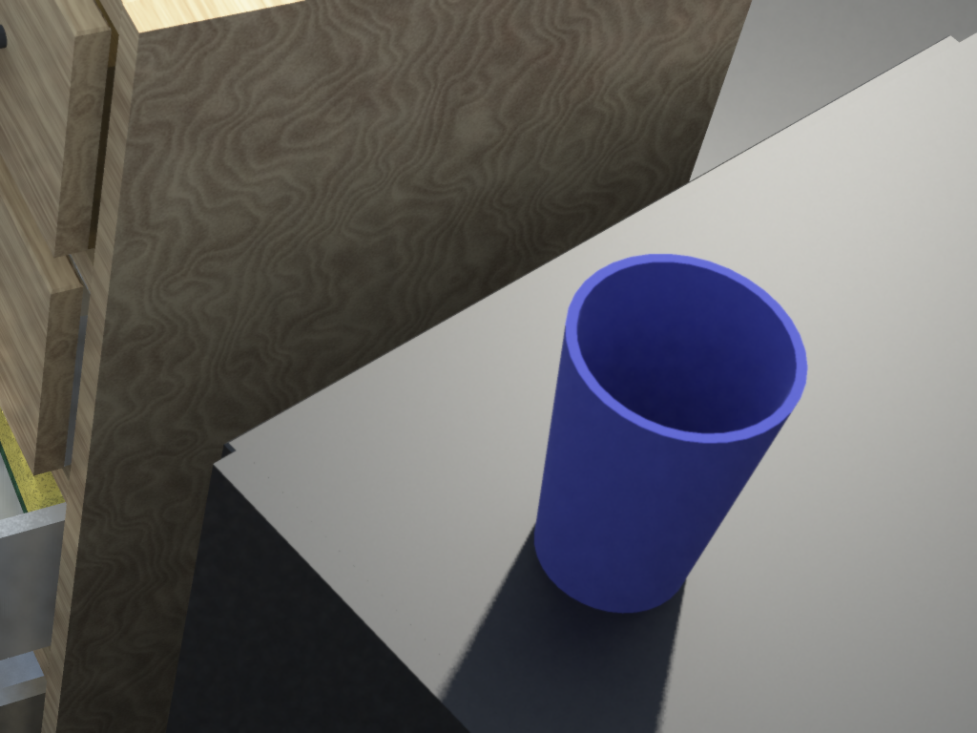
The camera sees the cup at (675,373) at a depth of 749 millimetres.
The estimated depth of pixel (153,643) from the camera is 1069 millimetres.
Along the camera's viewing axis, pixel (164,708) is 1113 millimetres out.
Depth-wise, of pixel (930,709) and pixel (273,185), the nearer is pixel (930,709).
